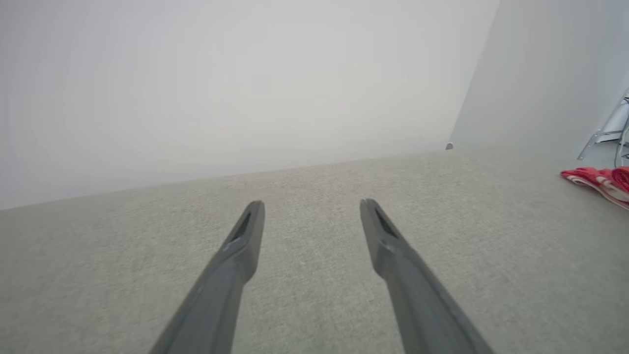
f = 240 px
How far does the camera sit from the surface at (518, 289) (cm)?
Approximately 19.1 centimetres
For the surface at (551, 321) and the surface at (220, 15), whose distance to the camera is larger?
The surface at (220, 15)
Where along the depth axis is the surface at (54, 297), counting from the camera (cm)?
Approximately 17.2 centimetres
